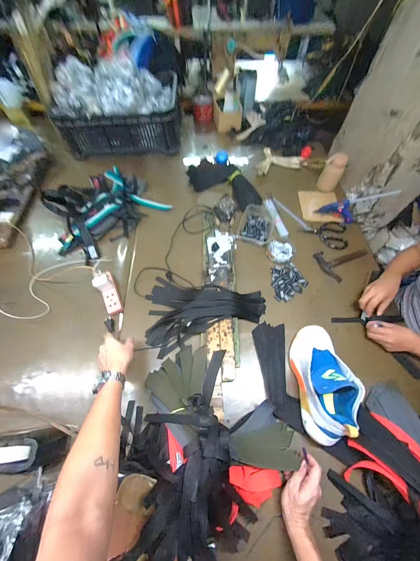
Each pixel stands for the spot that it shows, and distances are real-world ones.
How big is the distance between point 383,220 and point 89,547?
126.1 centimetres

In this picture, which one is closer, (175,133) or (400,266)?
(400,266)

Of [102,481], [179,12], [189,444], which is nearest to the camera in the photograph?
[102,481]

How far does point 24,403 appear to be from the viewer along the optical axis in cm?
59.0

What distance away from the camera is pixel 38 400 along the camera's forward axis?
59.7 cm

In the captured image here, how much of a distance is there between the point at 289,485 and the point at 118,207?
962mm

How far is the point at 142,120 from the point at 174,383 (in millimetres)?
1043

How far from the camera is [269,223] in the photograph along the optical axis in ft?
2.748

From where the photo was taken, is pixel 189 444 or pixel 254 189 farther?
pixel 254 189

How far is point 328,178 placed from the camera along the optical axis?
891 millimetres

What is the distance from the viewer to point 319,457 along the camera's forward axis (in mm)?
515

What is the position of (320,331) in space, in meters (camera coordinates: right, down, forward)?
(0.309, 0.143, 0.622)

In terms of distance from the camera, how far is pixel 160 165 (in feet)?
3.521

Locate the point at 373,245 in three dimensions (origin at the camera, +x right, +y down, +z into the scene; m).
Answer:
(0.778, -0.167, 1.053)

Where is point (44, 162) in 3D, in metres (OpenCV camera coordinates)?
(-0.745, -0.531, 0.994)

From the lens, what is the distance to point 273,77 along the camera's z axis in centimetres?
136.7

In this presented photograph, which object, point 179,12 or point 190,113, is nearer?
point 190,113

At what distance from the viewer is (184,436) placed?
0.451 metres

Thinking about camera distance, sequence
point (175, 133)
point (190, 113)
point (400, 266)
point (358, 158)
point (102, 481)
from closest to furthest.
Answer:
point (102, 481)
point (400, 266)
point (358, 158)
point (175, 133)
point (190, 113)

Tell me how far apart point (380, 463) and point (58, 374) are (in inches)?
31.46

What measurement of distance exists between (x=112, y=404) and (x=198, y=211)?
0.707 meters

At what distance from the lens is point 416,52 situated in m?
0.642

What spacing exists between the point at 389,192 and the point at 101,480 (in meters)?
1.128
